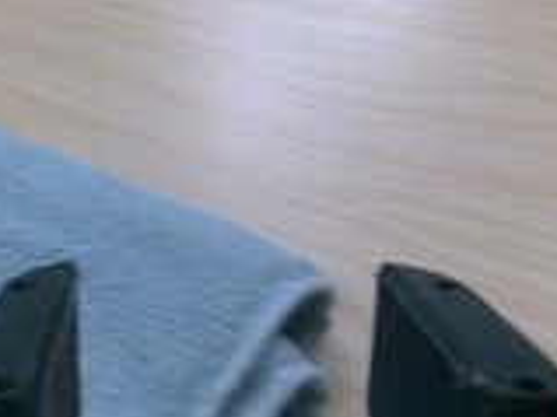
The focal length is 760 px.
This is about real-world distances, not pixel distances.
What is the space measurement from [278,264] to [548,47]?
0.173 m

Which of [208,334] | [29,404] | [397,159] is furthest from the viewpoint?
[397,159]

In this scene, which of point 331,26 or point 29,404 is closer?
point 29,404

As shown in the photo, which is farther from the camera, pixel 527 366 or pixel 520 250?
pixel 520 250

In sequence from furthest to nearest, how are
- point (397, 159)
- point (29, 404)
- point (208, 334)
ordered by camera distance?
point (397, 159) → point (208, 334) → point (29, 404)

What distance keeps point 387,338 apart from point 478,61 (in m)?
0.252

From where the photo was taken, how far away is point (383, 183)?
278 mm

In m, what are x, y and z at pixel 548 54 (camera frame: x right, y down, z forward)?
(0.105, -0.060, 0.328)

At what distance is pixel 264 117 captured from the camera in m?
0.312

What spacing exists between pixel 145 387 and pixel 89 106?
16.3 centimetres

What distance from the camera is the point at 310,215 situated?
26.8 centimetres

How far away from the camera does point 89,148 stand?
0.306 meters

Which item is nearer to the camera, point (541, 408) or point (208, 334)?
point (541, 408)

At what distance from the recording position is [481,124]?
298 mm

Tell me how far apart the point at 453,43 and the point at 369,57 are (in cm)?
3.5

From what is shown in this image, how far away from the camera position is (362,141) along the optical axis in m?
0.296

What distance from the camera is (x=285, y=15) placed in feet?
1.215

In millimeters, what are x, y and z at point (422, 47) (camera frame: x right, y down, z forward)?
(58, -67, 340)

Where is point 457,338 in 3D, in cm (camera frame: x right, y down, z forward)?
(1.9, 1.4, 8.4)

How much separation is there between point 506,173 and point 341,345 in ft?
0.304

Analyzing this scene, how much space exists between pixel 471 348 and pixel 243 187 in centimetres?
20.5

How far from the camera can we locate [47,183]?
0.263 meters

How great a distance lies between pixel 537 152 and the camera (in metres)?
0.284
